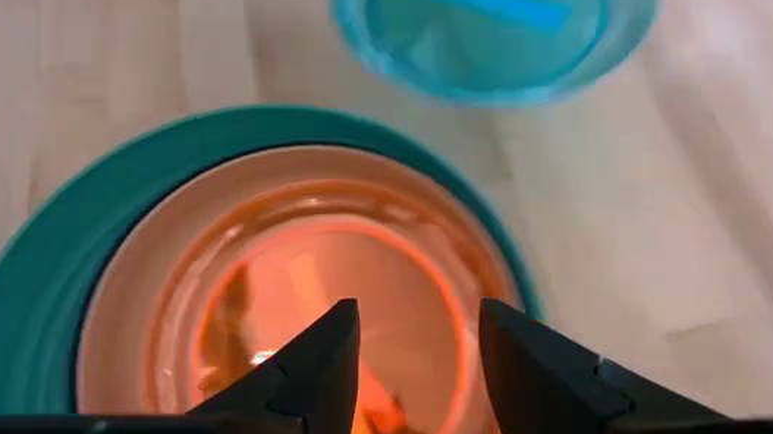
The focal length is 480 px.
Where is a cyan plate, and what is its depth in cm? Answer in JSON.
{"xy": [493, 21], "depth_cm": 33.1}
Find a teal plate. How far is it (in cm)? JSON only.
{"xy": [16, 333], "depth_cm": 20.6}
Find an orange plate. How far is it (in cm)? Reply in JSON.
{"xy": [305, 305], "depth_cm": 22.5}
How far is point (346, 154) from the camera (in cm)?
23.8
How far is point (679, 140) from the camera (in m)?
0.296
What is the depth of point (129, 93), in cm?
30.3
